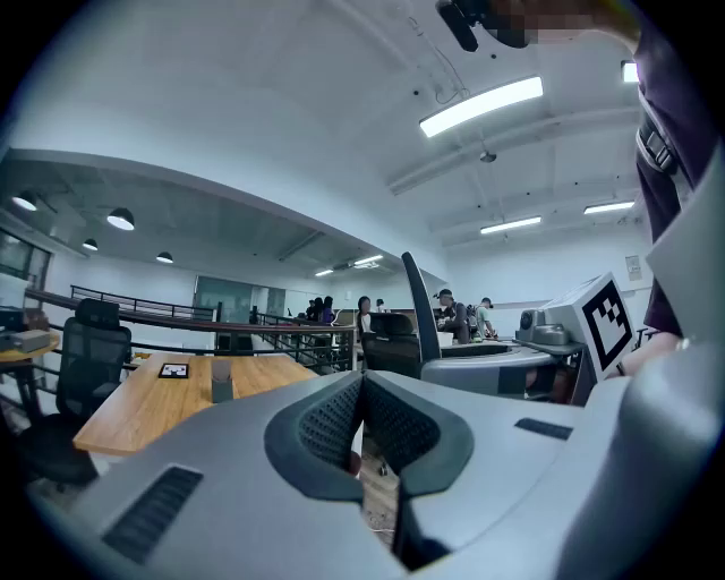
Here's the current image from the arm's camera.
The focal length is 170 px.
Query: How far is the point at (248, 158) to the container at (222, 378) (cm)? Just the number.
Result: 209.9
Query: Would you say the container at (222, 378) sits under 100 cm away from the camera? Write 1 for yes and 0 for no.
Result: 1
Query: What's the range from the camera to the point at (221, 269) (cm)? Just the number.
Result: 477.4
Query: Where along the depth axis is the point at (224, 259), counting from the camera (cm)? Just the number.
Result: 484.3
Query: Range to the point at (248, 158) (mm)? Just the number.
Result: 1387
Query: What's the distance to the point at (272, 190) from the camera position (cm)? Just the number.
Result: 158.3
